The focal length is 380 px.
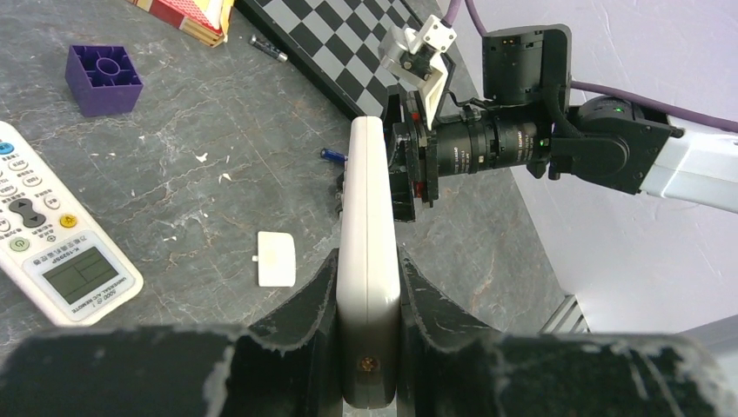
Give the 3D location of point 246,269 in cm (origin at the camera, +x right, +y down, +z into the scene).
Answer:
(-10.7, 5.0, 31.4)

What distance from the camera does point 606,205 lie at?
0.68 metres

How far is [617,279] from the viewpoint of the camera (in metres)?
0.69

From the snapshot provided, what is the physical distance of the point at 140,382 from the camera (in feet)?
0.10

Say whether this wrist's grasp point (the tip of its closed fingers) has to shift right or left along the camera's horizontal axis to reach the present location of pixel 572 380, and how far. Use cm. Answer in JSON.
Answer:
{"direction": "right", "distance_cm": 1.8}

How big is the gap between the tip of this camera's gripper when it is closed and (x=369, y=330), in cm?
7.6

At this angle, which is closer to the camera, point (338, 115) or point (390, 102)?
point (390, 102)

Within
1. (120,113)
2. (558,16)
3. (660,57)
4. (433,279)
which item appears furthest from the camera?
(558,16)

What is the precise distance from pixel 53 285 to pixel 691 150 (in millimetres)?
429

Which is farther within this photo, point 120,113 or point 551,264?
point 551,264

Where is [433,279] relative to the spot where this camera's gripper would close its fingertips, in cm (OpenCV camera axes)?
(7.6, 7.0, 32.6)

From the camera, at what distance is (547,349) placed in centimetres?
3.3

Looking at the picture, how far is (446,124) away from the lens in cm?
33.7

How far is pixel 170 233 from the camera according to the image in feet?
0.93

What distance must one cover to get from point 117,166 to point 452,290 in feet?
1.28

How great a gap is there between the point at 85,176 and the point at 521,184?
71.8 cm

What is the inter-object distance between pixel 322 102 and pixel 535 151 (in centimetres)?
24.5

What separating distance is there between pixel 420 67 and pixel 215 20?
0.682 ft

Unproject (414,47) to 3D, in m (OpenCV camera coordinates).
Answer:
(0.029, -0.119, 0.274)

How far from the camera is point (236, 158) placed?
1.123ft

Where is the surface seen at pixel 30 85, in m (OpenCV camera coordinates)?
(-0.235, -0.085, 0.254)

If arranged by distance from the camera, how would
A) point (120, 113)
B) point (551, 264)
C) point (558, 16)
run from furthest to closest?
point (551, 264), point (558, 16), point (120, 113)

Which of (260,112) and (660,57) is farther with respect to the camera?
(660,57)

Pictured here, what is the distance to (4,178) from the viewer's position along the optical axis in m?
0.21

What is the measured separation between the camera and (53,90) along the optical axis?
0.26 metres

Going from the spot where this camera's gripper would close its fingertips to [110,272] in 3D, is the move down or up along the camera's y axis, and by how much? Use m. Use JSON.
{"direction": "down", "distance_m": 0.020}

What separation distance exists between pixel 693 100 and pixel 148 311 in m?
0.77
